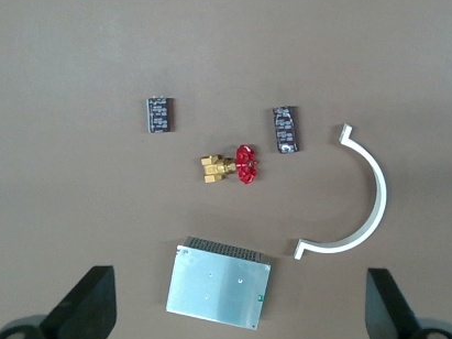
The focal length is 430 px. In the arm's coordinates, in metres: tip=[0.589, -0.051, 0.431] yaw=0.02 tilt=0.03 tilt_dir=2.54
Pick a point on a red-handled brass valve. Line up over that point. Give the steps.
Red-handled brass valve: pixel (216, 166)
Where the gripper would land: (267, 152)
Gap right in the picture ≈ -0.069 m
Gap up in the picture ≈ -0.016 m
Picture right, in the arm's axes = (cos(yaw), sin(yaw)) = (cos(0.02), sin(0.02)) = (1.000, 0.020)
Picture up, in the arm's axes = (-sin(yaw), cos(yaw)) = (-0.020, 1.000)
Move = gap right × picture right + gap up × picture up = -0.069 × (1.000, 0.020) + (-0.016) × (-0.020, 1.000) = (-0.069, -0.017) m
Goal = tip + move = (0.589, -0.051) + (-0.069, -0.017) = (0.520, -0.068) m
Length of the move = √((-0.069)² + (-0.017)²) = 0.071 m
Lined up before moving (within 0.02 m)? 0.071 ≥ 0.02, so no
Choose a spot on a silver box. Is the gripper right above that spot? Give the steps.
Silver box: pixel (218, 280)
Where the gripper would land: (267, 152)
Gap right in the picture ≈ -0.069 m
Gap up in the picture ≈ -0.170 m
Picture right, in the arm's axes = (cos(yaw), sin(yaw)) = (cos(0.02), sin(0.02)) = (1.000, 0.020)
Picture up, in the arm's axes = (-sin(yaw), cos(yaw)) = (-0.020, 1.000)
Move = gap right × picture right + gap up × picture up = -0.069 × (1.000, 0.020) + (-0.170) × (-0.020, 1.000) = (-0.066, -0.171) m
Goal = tip + move = (0.589, -0.051) + (-0.066, -0.171) = (0.523, -0.222) m
Length of the move = √((-0.066)² + (-0.171)²) = 0.183 m
Lined up (within 0.02 m)? 0.183 ≥ 0.02, so no
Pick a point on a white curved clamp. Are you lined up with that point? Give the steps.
White curved clamp: pixel (360, 236)
Where the gripper would land: (267, 152)
Gap right in the picture ≈ 0.126 m
Gap up in the picture ≈ -0.115 m
Picture right, in the arm's axes = (cos(yaw), sin(yaw)) = (cos(0.02), sin(0.02)) = (1.000, 0.020)
Picture up, in the arm's axes = (-sin(yaw), cos(yaw)) = (-0.020, 1.000)
Move = gap right × picture right + gap up × picture up = 0.126 × (1.000, 0.020) + (-0.115) × (-0.020, 1.000) = (0.128, -0.112) m
Goal = tip + move = (0.589, -0.051) + (0.128, -0.112) = (0.717, -0.163) m
Length of the move = √(0.128² + (-0.112)²) = 0.170 m
Lined up (within 0.02 m)? 0.170 ≥ 0.02, so no
